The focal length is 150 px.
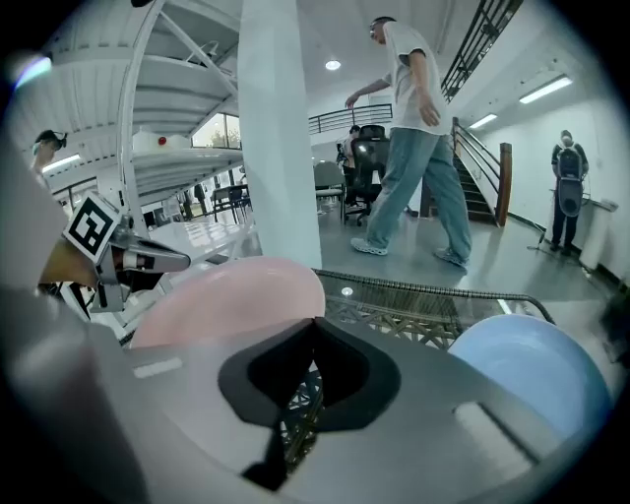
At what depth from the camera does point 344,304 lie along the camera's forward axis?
21.2cm

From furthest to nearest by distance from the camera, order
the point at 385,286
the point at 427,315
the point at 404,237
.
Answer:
the point at 404,237 → the point at 385,286 → the point at 427,315

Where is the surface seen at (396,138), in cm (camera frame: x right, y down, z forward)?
(44.1, -59.2, 64.8)

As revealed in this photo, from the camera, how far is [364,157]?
148.3cm

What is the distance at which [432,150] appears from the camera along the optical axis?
0.60 m

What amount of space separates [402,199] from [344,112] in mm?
6226

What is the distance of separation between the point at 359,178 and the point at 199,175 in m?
1.59

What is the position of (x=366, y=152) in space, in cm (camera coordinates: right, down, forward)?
(57.1, -105.5, 145.0)

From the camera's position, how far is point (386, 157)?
1.45 metres

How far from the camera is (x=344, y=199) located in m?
1.89

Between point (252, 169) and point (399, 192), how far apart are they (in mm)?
799

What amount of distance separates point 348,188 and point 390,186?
101.9 cm

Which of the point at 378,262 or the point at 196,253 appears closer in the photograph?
the point at 196,253

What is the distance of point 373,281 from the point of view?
23.2 cm

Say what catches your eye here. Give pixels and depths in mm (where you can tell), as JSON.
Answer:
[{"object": "pink plate", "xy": [231, 294], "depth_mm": 165}, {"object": "blue plate", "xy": [531, 378]}]

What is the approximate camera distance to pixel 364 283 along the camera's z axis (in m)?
0.23

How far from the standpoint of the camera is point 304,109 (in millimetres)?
562
